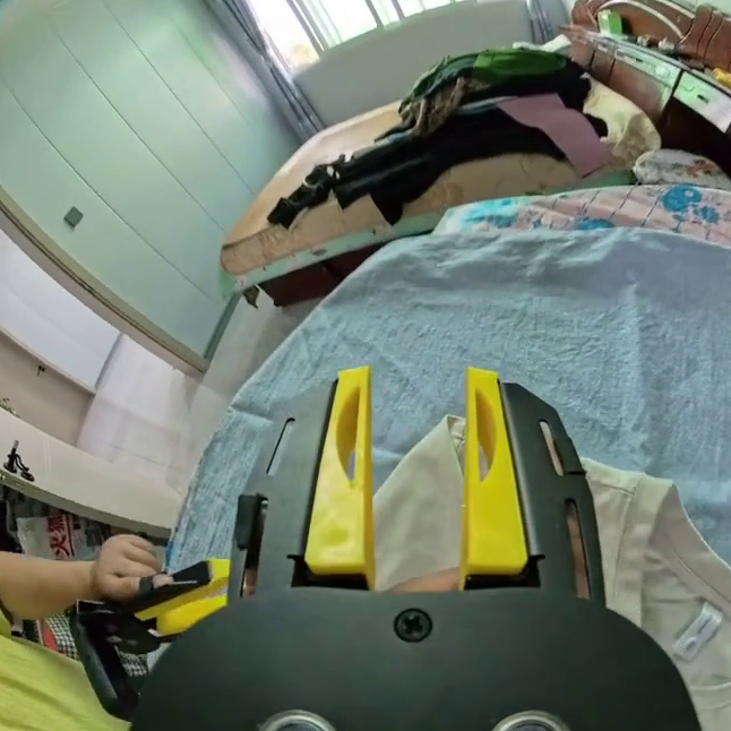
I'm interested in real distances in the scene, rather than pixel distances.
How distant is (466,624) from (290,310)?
263.0 centimetres

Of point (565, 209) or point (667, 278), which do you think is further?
point (565, 209)

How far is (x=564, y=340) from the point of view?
0.352 meters

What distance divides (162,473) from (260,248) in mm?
2091

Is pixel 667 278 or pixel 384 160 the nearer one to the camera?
pixel 667 278

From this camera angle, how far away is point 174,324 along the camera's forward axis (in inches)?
104.07

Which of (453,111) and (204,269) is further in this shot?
(204,269)

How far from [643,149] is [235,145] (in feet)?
11.568

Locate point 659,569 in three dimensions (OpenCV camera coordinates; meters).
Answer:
(0.261, 0.187, 0.163)

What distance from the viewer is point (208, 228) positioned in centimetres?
279.3

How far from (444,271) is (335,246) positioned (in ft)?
4.799

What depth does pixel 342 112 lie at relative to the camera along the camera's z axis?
3.028m

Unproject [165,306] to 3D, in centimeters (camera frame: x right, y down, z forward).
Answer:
(-180.5, -54.3, 255.0)

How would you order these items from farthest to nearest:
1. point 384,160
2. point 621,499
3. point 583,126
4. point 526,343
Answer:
point 384,160 > point 583,126 > point 526,343 > point 621,499

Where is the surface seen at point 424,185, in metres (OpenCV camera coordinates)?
(0.267, -0.904, 1.419)

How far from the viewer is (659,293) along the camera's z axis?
0.294m

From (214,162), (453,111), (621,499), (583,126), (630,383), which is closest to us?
(621,499)

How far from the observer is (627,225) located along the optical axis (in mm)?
377

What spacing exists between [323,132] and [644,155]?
265.1 cm

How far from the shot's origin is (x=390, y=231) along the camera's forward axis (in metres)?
1.644

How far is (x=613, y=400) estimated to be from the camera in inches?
11.17

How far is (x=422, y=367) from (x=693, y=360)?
1.193 ft

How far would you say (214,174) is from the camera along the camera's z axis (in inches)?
106.28
